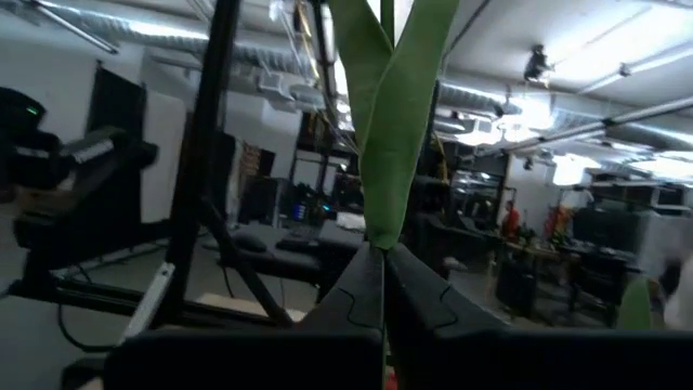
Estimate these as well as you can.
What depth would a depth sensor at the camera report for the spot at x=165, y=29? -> Around 3.98 m.
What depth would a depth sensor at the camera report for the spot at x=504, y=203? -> Around 5.10 m.
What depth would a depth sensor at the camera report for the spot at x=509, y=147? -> Around 5.17 m.
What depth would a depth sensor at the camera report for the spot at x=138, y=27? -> Around 3.99 m.
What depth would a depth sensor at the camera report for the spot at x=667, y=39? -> Around 3.15 m.
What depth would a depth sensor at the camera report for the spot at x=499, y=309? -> Around 4.17 m.
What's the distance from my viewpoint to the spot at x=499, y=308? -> It's 4.22 m away.
